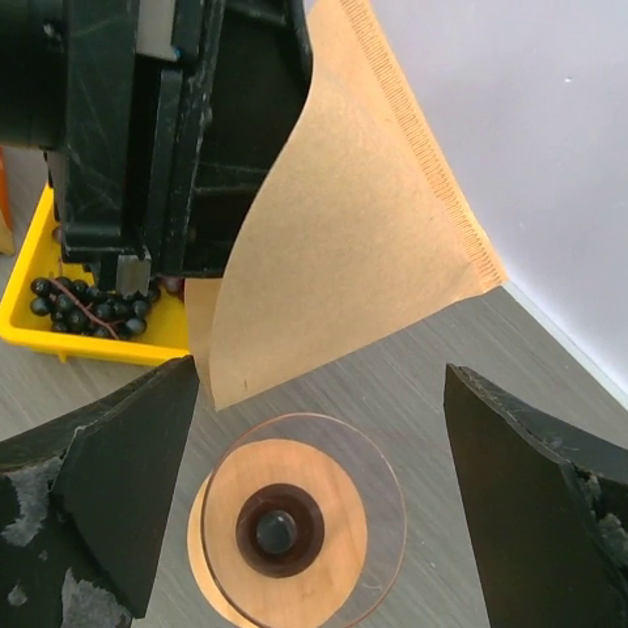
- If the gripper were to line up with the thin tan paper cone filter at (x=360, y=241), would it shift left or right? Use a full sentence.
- To grasp the thin tan paper cone filter at (x=360, y=241), the jaws have to slide right.
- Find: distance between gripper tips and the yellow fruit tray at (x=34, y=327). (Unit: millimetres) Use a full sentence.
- From the end effector fingertips to the yellow fruit tray at (x=34, y=327) it is 404 mm.
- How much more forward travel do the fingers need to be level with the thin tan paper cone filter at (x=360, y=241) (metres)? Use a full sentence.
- For the fingertips to be even with the thin tan paper cone filter at (x=360, y=241), the arm must advance 0.018 m.
